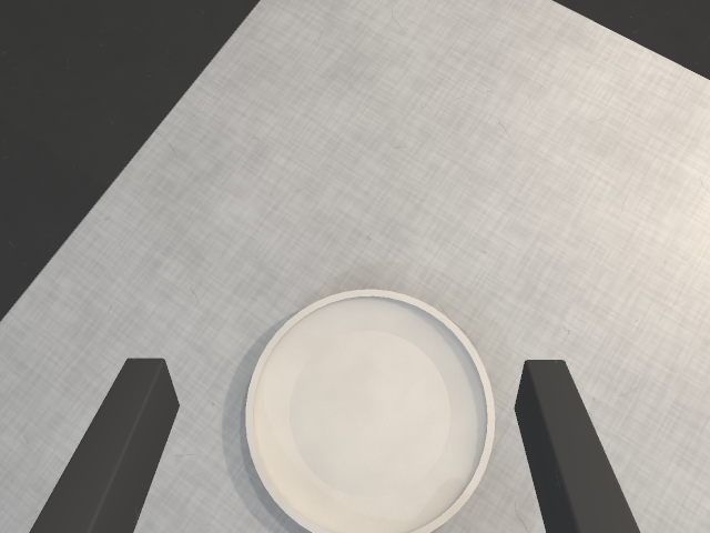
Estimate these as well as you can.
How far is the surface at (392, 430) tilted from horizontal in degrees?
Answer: ~0 degrees.
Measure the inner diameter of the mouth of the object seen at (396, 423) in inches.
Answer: ~5.2 inches.
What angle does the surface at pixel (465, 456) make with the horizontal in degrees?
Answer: ~21 degrees.
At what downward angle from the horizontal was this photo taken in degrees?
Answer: ~76 degrees.
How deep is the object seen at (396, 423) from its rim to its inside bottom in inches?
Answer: ~0.3 inches.
